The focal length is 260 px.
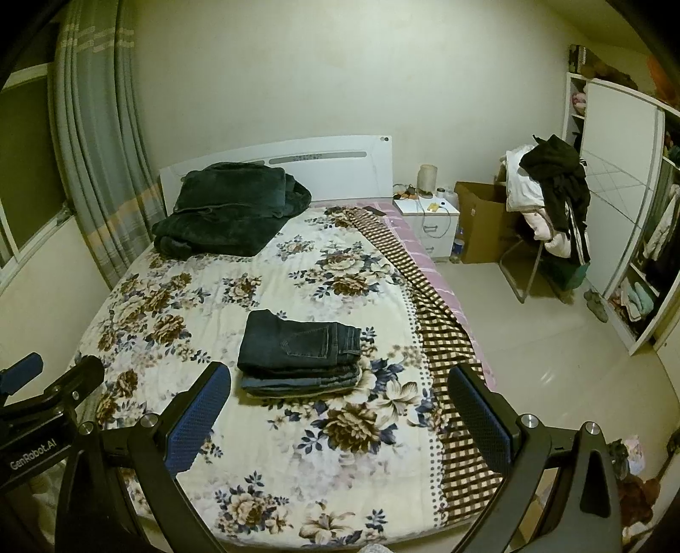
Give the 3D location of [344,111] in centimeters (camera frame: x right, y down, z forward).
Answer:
(3.6, -124.5, 152.6)

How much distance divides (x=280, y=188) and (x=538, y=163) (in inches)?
66.80

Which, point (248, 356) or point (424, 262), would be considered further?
point (424, 262)

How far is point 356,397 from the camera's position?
68.4 cm

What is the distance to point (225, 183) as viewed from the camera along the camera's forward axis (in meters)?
1.379

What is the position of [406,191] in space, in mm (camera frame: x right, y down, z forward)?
(532, -770, 1910)

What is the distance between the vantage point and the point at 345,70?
4.369ft

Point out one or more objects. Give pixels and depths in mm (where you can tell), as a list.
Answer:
- wardrobe [615, 187]
- nightstand [426, 225]: 1743 mm

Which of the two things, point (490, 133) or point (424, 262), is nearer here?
point (424, 262)

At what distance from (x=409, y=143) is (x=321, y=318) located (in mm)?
1558

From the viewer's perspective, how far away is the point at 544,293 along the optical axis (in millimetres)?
1666

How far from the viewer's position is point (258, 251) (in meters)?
1.279

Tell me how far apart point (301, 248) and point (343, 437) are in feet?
3.062

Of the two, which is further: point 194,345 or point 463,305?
point 463,305

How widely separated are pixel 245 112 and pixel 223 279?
48.64 inches

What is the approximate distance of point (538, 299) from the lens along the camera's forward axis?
1633 mm

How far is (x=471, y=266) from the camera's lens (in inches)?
76.92

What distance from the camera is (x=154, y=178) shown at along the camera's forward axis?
1.534 m
